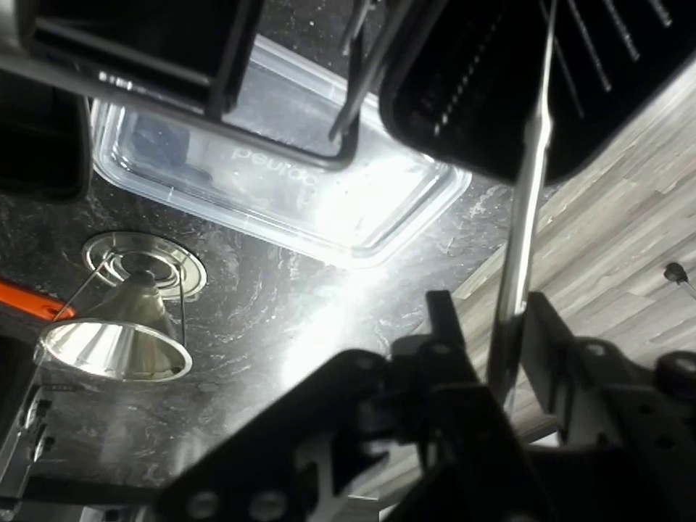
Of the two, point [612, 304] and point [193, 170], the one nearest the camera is point [193, 170].
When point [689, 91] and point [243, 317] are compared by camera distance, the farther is point [689, 91].
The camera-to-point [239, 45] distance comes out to fifteen centimetres.
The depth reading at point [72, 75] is twelve centimetres.
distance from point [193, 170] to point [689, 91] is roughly one hundred thirty-seven centimetres
